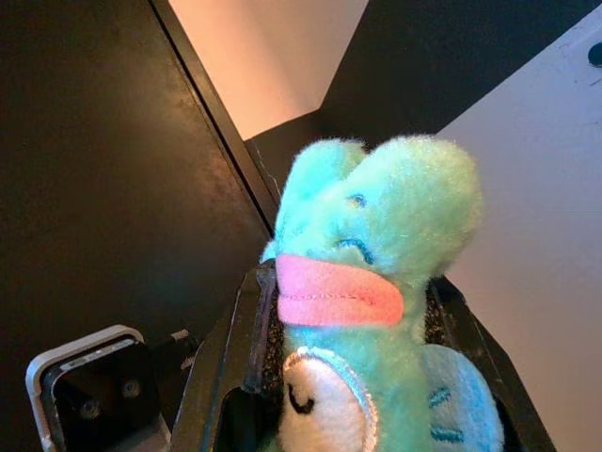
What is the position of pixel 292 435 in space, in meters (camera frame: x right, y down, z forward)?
(-0.002, 0.039, 0.069)

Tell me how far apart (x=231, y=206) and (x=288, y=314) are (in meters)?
0.649

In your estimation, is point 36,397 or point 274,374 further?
point 36,397

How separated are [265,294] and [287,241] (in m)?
0.013

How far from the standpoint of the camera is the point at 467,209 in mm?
74

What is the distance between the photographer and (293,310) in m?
0.074

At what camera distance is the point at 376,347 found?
0.066 meters

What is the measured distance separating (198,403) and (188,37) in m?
0.794

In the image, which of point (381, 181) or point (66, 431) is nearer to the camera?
point (381, 181)

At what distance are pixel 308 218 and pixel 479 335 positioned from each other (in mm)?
42

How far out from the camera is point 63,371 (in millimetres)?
149

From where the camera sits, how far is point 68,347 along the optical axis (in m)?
0.166

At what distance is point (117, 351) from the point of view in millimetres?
163

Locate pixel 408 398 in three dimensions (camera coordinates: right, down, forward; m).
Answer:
(0.018, 0.030, 0.065)

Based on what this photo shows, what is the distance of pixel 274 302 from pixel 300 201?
25 mm

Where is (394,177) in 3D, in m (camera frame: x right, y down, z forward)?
(0.018, -0.009, 0.076)

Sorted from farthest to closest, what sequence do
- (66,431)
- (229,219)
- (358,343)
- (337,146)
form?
(229,219), (66,431), (337,146), (358,343)

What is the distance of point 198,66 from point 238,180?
0.754 feet

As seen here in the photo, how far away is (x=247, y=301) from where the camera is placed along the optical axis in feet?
0.272

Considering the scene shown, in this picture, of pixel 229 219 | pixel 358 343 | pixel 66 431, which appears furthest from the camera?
pixel 229 219

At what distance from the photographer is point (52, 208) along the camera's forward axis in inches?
23.12

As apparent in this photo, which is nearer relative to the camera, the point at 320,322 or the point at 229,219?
the point at 320,322

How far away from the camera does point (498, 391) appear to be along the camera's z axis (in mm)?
67
